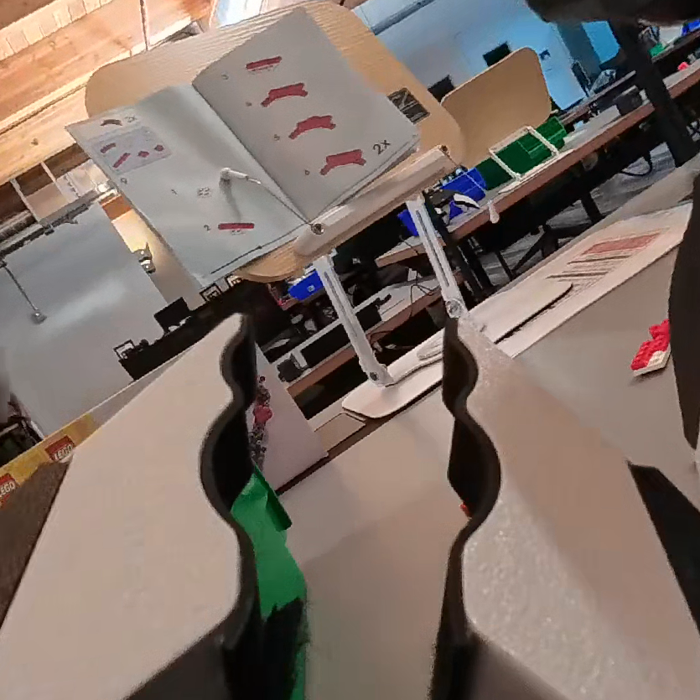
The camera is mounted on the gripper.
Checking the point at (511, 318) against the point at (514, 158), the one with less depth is the point at (511, 318).
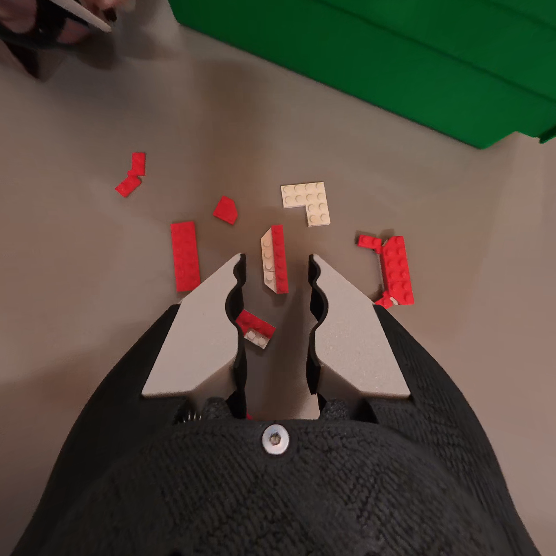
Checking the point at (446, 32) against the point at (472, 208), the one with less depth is the point at (446, 32).
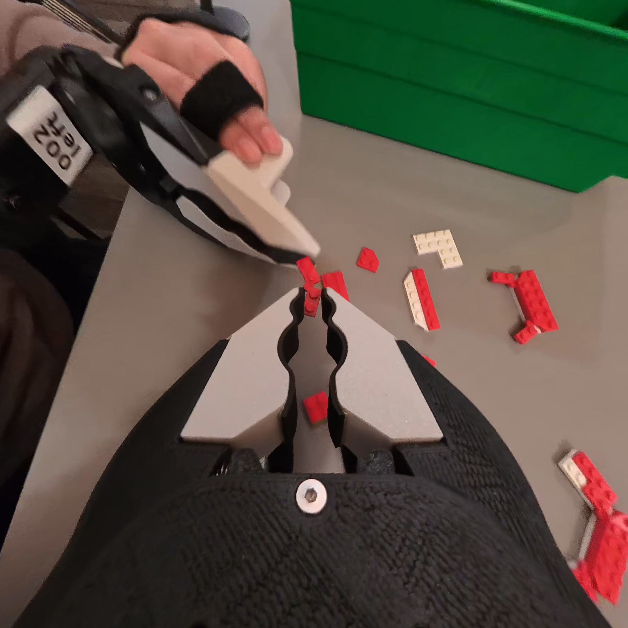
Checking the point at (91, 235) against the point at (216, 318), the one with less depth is the point at (216, 318).
